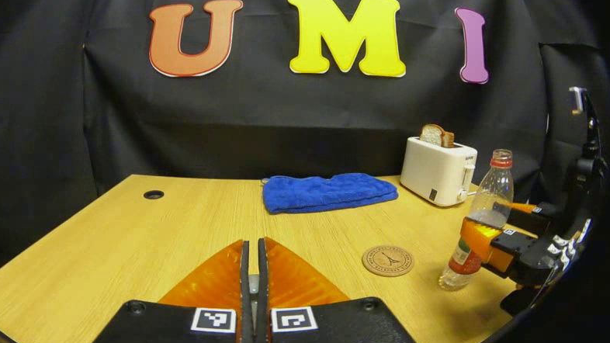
**Question:** Which is nearer to us in this shot, the surface at x=299, y=109 or the round cork coaster located at x=387, y=259?
(A) the surface at x=299, y=109
(B) the round cork coaster located at x=387, y=259
**Answer:** B

**Question:** Who's closer to the camera, the surface at x=368, y=226 or the surface at x=436, y=32?
(A) the surface at x=436, y=32
(B) the surface at x=368, y=226
**Answer:** B

**Question:** What's the distance to the white toaster located at x=438, y=171 from the camera position?
(A) 0.54 meters
(B) 1.01 meters
(C) 1.89 meters
**Answer:** A

**Question:** How far is the wooden table located at x=111, y=259 from where the picture was taken?
(A) 0.27 meters
(B) 0.19 meters
**Answer:** A

**Question:** What distance is the surface at x=356, y=84 from the camera at?
(A) 0.34 meters
(B) 0.63 meters
(C) 2.22 meters
(D) 1.18 meters
**Answer:** B

